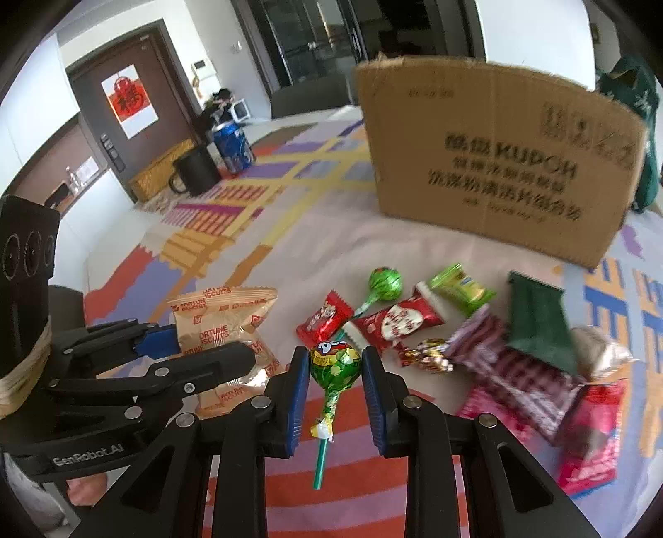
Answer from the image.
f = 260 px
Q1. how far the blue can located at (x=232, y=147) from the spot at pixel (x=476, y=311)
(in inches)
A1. Around 19.1 in

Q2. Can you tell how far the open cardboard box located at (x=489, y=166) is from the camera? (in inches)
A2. Around 5.8 in

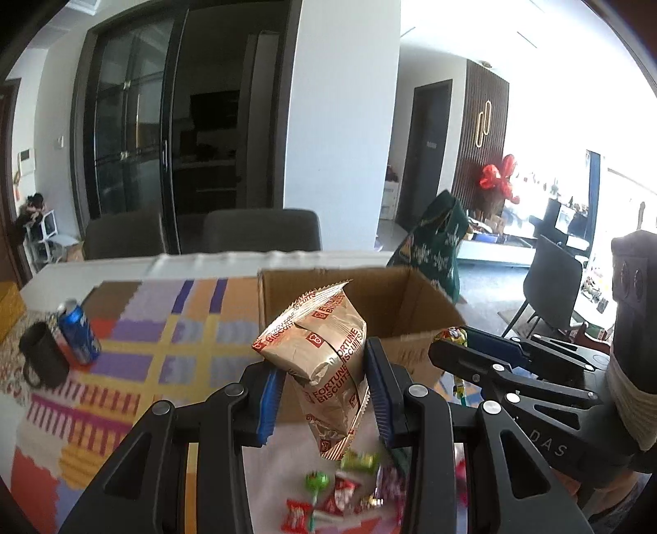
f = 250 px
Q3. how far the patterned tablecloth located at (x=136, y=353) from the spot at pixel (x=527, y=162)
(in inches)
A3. Around 142.0 in

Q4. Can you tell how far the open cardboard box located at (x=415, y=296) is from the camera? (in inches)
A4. Around 14.5 in

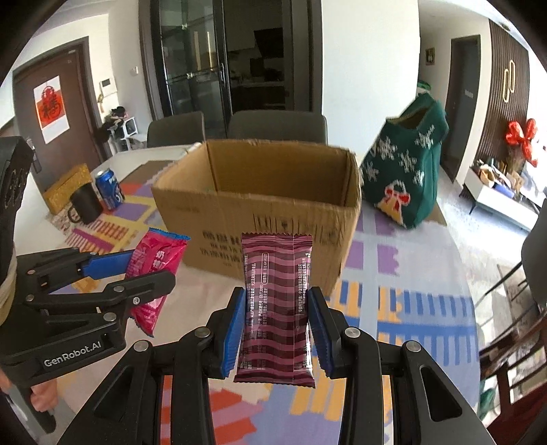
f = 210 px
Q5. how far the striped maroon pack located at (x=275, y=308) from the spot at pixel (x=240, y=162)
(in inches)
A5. Around 10.5 in

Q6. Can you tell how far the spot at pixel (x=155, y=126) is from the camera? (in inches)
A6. Around 33.0 in

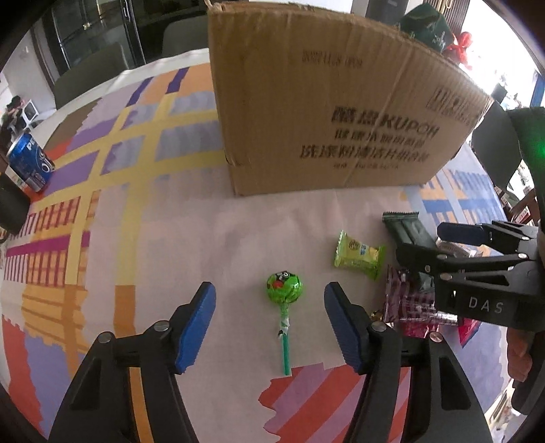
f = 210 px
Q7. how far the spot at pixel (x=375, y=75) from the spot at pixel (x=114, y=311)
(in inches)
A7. Around 10.0 in

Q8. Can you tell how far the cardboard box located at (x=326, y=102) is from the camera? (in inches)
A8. Around 3.9 in

